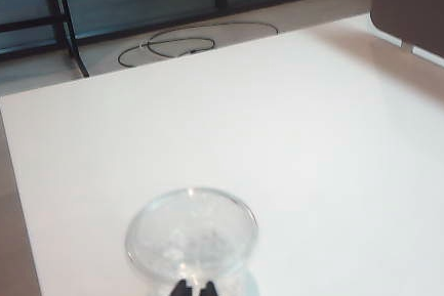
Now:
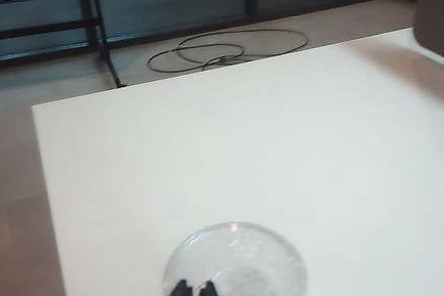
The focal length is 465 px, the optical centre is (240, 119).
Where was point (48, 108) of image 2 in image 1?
[15, 99]
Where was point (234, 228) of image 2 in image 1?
[190, 193]
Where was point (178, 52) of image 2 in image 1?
[149, 47]
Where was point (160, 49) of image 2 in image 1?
[130, 45]
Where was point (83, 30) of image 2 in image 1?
[50, 27]
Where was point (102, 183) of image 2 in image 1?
[70, 168]
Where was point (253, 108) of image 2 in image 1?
[218, 92]
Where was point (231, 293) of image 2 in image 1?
[188, 248]
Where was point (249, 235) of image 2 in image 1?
[206, 198]
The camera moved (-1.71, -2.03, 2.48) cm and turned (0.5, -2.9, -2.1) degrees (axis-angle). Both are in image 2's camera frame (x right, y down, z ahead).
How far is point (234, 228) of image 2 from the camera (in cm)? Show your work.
Match in image 1: (190, 193)
Lens distortion: small
Without the rotation = (190, 193) rotated by (-0.5, 2.9, 2.1) degrees = (211, 195)
Disparity in y = 195 - 228 = -33 px
Pixels from centre = 195 - 119 = 76 px
Depth = (focal length * move down - pixels from centre * move ahead) / disparity = (465 * (-2.03) - 76 * 2.48) / (-33) = (-943.95 - 188.48) / (-33) = -1132.43 / (-33) = 34.3 cm
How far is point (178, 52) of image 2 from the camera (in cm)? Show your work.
Match in image 1: (149, 47)
Lens distortion: small
Without the rotation = (149, 47) rotated by (-0.5, 2.9, 2.1) degrees = (176, 49)
Disparity in y = 49 - 52 = -3 px, too small to triangulate
Depth ≈ 265.9 cm
